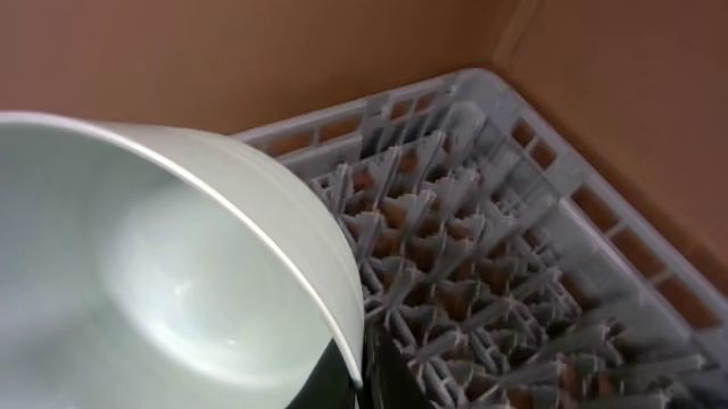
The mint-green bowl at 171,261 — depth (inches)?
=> 5.1 inches.
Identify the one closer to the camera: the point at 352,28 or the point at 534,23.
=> The point at 352,28.
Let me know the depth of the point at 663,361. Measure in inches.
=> 13.0 inches.
